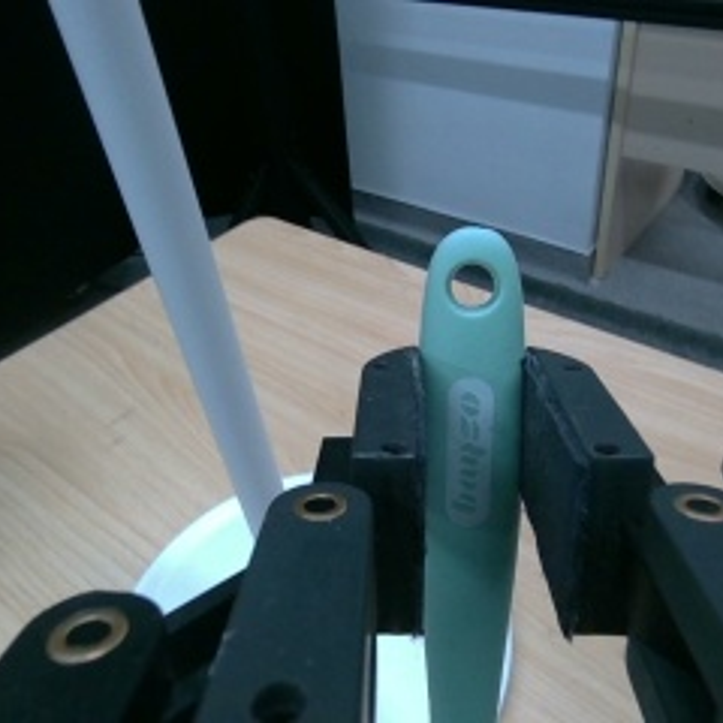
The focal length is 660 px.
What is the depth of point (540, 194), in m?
1.577
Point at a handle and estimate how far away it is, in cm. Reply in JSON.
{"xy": [471, 453], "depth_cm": 10.9}
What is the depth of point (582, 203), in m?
1.526
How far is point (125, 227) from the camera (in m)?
1.693
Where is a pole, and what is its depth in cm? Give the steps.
Pixel: (185, 284)
Endpoints: (147, 269), (210, 247)
Apparent span = sqrt((210 - 147)^2 + (269 - 247)^2) = 67 px
Physical span ≈ 1.9 cm
Distance = focal length * physical span / apparent span = 660 * 1.9 / 67 = 18.7 cm
